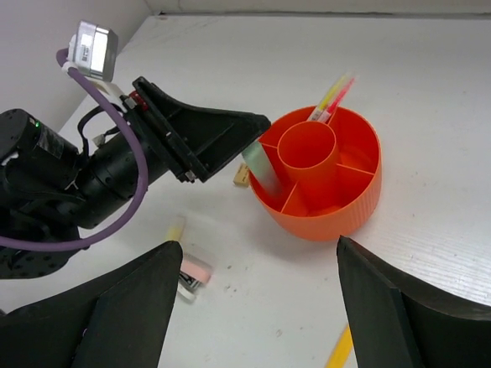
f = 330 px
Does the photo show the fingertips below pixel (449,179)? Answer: Yes.
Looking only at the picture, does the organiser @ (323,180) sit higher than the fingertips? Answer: Yes.
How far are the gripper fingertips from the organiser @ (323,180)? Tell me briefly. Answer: About 8.6 in from the organiser @ (323,180).
